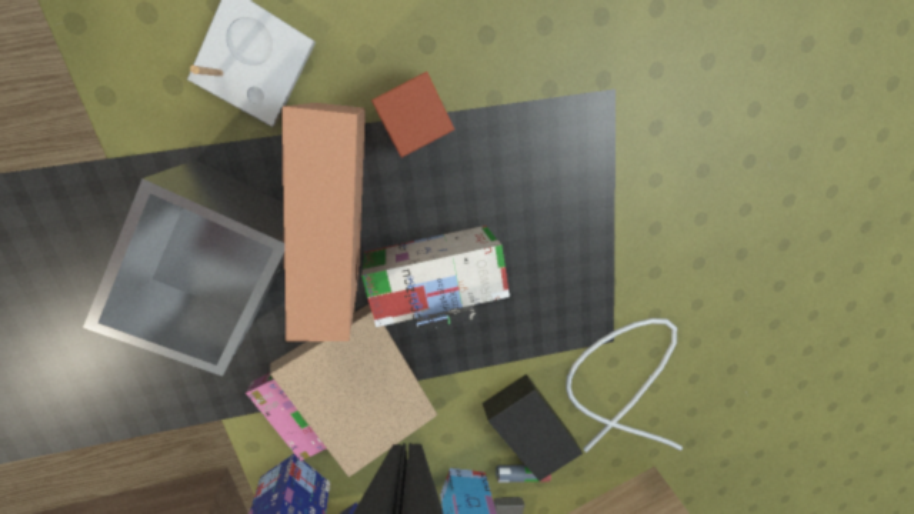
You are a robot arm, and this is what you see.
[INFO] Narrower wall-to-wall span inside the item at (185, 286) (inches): 3.3 inches
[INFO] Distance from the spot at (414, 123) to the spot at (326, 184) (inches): 4.2 inches
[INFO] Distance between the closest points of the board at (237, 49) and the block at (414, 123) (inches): 2.3 inches
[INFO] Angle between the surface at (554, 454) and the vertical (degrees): 90°
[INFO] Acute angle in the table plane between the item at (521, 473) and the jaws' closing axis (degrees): 11°
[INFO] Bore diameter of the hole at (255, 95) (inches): 0.5 inches
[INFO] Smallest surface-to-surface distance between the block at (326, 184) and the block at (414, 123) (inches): 0.4 inches
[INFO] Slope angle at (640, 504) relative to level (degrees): 90°
